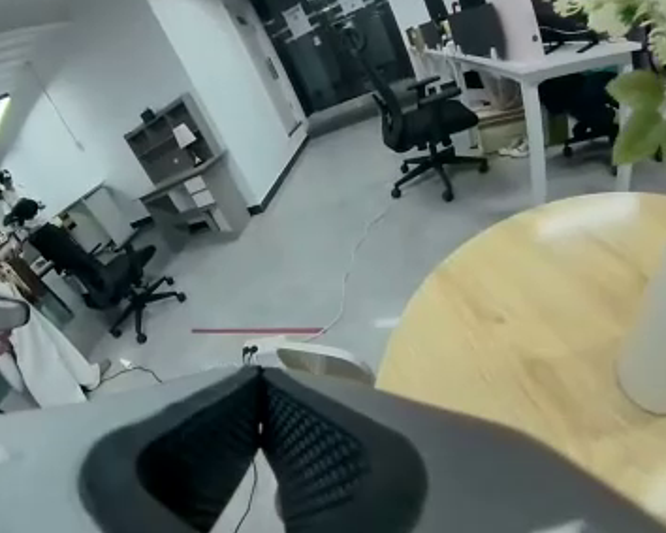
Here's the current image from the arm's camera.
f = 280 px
Distance (pixel column 375, row 59, pixel column 224, row 48) (cm): 240
pixel column 320, row 87 depth (cm): 407
foreground pick, pixel column 315, row 123 vs pixel column 266, row 245: pixel column 266, row 245
camera range to pixel column 375, row 59 (cm): 371
greater camera distance (pixel column 409, row 132, pixel column 224, row 48): pixel column 224, row 48
